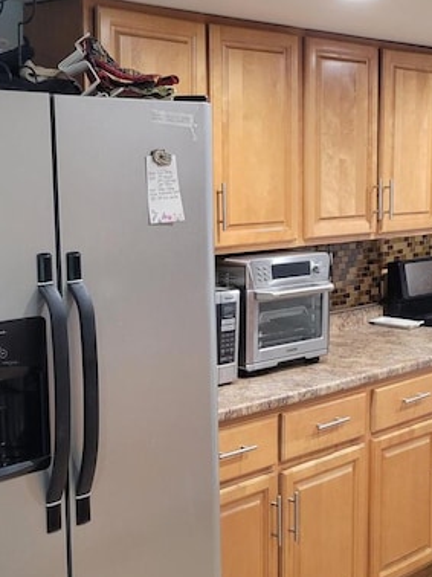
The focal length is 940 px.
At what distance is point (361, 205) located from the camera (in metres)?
3.69

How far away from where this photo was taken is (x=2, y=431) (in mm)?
2021

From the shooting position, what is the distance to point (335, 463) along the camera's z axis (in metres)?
3.24

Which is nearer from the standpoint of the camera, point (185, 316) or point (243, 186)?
point (185, 316)

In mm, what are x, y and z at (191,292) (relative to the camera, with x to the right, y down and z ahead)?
(-59, 9, 2332)

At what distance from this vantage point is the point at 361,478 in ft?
11.0

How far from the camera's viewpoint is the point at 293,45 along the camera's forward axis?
334 cm

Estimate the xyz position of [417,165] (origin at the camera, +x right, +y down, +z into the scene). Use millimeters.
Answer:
(854, -521, 3942)

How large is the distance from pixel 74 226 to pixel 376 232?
1.95 m

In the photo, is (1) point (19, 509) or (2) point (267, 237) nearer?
(1) point (19, 509)

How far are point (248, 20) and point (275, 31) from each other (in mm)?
137

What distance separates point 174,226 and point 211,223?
0.13m

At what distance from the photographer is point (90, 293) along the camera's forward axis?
212 centimetres

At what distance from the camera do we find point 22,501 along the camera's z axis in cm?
204

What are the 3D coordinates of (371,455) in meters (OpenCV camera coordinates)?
(0.56, 0.60, 3.40)

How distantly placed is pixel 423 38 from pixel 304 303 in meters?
1.18

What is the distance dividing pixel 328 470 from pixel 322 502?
0.36ft

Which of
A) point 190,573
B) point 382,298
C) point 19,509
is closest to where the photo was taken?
point 19,509

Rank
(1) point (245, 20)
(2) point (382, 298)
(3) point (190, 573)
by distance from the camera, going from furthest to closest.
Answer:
(2) point (382, 298) > (1) point (245, 20) > (3) point (190, 573)

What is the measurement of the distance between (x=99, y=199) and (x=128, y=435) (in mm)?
560

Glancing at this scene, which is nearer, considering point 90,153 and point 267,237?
point 90,153

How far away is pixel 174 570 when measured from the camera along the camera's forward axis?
93.4 inches

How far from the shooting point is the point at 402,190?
3.87 meters
